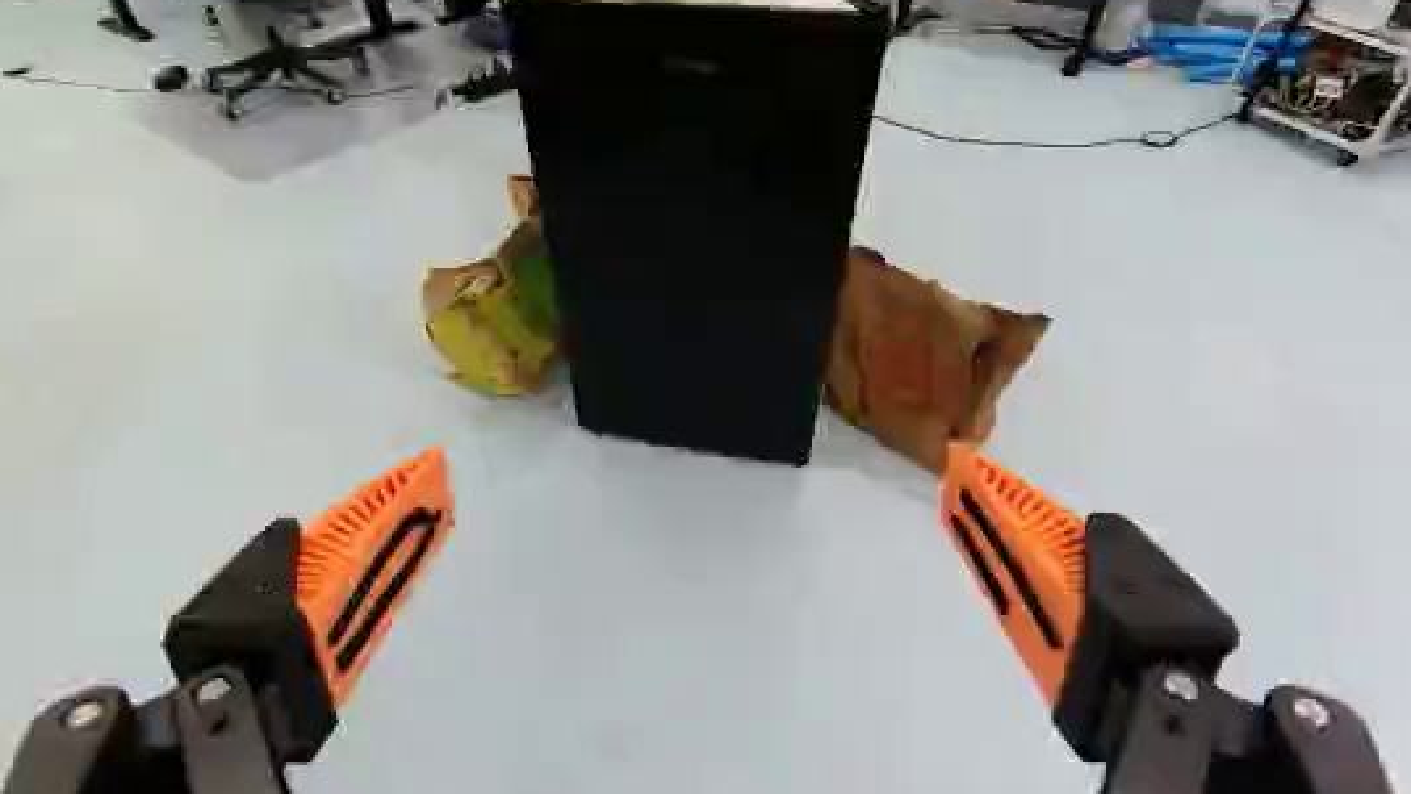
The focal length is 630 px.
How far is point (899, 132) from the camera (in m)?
2.271
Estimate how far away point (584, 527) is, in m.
1.075
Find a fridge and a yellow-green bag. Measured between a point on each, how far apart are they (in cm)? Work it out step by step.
Fridge: at (700, 222), depth ≈ 87.4 cm
Yellow-green bag: at (492, 314), depth ≈ 124.2 cm
Offset across the image ≈ 42.4 cm
Depth offset = 124.2 − 87.4 = 36.8 cm
Total distance = √(offset across the image² + depth offset²) = √(42.4² + 36.8²) = 56.1 cm
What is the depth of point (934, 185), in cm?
197.4
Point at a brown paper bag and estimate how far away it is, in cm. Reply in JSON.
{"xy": [928, 358], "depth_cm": 113.3}
